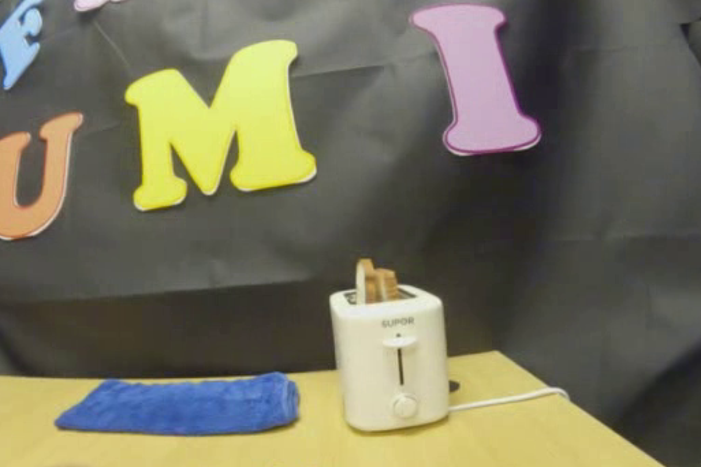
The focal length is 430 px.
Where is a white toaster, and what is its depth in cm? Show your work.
Location: (388, 336)
Opposite edges: (336, 363), (446, 351)
Apparent size = √((446 - 336)² + (363 - 351)²) = 111 px
Actual size ≈ 12.5 cm
Depth = focal length × actual size / apparent size = 430 × 12.5 / 111 = 48.4 cm
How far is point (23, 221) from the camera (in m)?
0.833
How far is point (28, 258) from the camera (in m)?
0.823
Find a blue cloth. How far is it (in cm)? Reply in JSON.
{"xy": [219, 404], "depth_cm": 58.2}
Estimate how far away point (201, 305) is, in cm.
74.5
